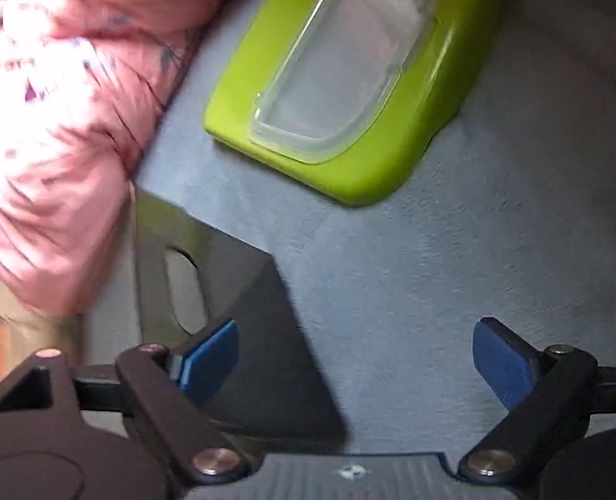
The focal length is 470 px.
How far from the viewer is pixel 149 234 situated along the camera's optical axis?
0.963 ft

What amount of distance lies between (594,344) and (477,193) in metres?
0.10

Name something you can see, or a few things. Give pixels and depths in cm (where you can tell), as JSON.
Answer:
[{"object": "grey blanket", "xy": [573, 231], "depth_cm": 19.0}, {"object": "clear window", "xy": [359, 67]}, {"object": "pink quilted garment", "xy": [101, 42], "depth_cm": 67.7}]

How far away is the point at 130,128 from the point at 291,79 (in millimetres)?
435

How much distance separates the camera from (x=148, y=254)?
0.929ft

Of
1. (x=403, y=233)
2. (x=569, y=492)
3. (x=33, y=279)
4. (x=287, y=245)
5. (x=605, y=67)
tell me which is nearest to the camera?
(x=569, y=492)

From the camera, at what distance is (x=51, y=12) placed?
0.65 metres

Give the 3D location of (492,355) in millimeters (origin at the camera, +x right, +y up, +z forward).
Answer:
(45, -27, 109)

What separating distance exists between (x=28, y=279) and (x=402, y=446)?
2.390 ft

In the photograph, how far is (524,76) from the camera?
0.770 feet

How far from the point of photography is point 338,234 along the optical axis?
1.036 ft

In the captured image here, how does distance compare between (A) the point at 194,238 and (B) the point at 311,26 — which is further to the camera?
(B) the point at 311,26

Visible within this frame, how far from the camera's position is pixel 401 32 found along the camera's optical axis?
29.9cm

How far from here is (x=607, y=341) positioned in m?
0.16

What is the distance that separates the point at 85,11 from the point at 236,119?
1.364ft

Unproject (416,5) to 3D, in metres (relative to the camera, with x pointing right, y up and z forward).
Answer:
(0.073, 0.172, 0.294)

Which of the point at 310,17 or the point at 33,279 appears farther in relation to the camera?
the point at 33,279

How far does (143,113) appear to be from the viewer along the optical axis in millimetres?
747
